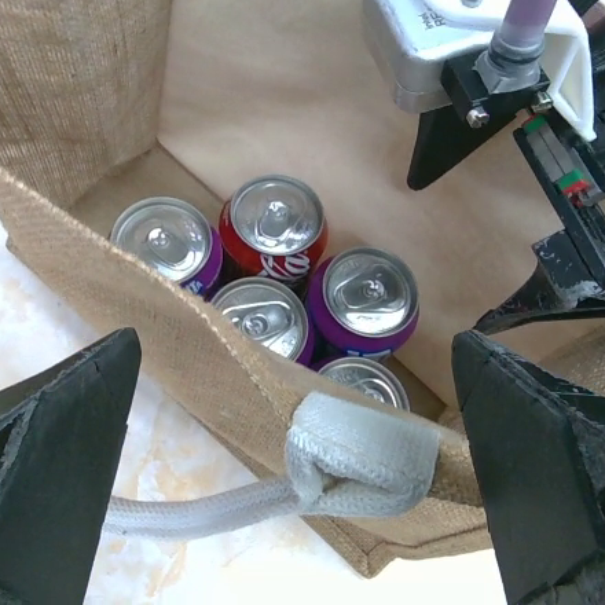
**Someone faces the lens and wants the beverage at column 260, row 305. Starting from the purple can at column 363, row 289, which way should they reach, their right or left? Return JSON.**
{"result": "right"}

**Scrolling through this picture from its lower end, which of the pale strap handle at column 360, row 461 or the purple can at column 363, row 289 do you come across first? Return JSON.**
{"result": "the pale strap handle"}

